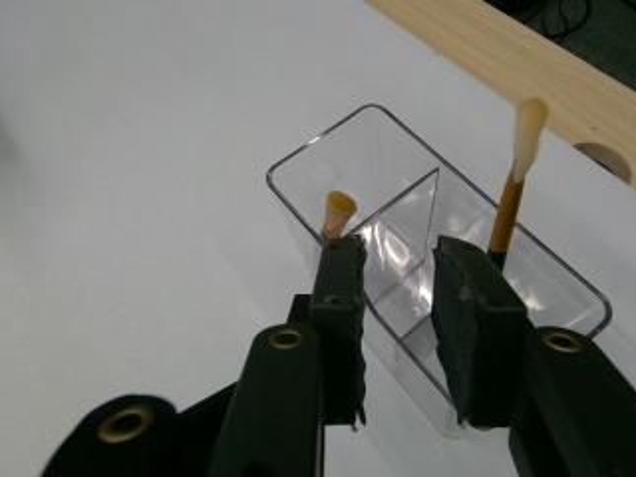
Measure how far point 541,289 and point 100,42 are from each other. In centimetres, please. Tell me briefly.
Approximately 41.7 centimeters.
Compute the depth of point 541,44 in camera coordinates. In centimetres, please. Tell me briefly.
Somewhere near 35.6 centimeters.
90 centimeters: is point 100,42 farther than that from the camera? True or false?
False
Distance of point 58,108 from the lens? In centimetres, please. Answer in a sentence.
That's 36.8 centimeters.
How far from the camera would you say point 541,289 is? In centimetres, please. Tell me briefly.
Roughly 16.1 centimeters.
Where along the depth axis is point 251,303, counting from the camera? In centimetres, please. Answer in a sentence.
It's about 26.2 centimeters away.
